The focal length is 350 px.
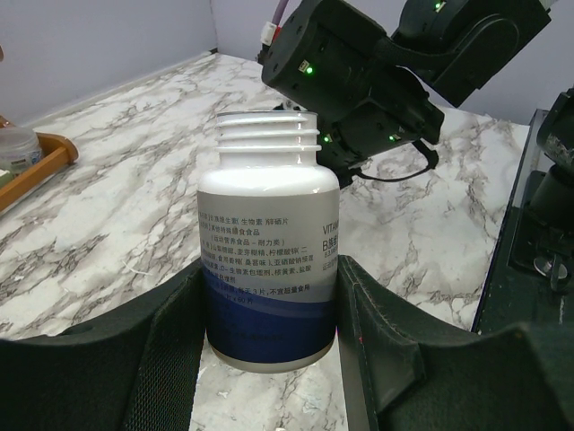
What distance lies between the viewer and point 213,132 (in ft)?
1.87

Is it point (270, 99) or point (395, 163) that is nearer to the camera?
point (395, 163)

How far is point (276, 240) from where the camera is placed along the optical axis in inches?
4.12

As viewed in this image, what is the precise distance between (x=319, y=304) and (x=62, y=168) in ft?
1.69

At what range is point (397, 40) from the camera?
265mm

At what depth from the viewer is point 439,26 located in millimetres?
221

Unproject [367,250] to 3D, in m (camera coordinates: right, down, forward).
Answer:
(0.083, 0.032, 0.382)

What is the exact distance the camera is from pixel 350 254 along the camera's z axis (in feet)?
1.24

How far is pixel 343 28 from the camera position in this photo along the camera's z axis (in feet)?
0.72

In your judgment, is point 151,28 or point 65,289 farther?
point 151,28

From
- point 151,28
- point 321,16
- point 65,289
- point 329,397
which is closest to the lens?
point 321,16

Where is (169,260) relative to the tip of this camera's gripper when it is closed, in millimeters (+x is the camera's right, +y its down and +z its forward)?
(-120, 24, 220)

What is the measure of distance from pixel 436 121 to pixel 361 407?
230 mm

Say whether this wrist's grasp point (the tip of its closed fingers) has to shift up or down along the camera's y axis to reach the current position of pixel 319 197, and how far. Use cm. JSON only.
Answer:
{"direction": "up", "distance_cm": 2.6}

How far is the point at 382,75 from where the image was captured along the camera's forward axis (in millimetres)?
242

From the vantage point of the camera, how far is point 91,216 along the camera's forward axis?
0.42m

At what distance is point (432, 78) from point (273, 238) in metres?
0.19

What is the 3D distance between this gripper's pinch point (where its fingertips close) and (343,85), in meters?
0.14

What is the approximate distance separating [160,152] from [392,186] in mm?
341

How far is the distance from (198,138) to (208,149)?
0.125 feet

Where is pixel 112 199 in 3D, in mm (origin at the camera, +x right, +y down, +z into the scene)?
(-225, -26, 443)

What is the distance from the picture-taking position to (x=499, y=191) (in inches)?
18.07

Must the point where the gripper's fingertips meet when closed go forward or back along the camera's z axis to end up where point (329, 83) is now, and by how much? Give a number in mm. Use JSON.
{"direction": "forward", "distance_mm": 82}

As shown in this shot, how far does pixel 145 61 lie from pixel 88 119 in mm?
233

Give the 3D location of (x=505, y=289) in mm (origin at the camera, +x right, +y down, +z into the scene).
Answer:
(211, 68, 342)

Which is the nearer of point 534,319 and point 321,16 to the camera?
point 321,16

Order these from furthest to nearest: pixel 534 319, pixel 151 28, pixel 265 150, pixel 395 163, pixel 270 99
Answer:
pixel 151 28
pixel 270 99
pixel 395 163
pixel 534 319
pixel 265 150
